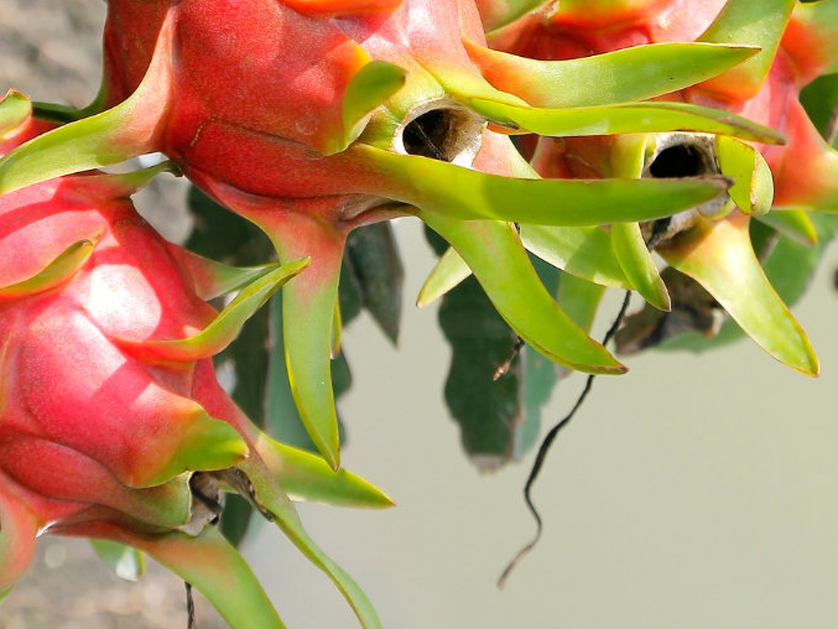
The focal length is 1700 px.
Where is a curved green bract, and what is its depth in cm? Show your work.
Pixel: (532, 192)
Opposite edges: (354, 151), (711, 199)
Span in pixels = sqrt((711 - 354)^2 + (199 - 151)^2) = 360 px
Actual span ≈ 8.1 cm
Distance = focal length * actual span / span in pixels = 1700 * 8.1 / 360 = 38.2 cm
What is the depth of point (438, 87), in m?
0.41
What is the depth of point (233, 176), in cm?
43.2
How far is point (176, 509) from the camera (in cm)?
43.8
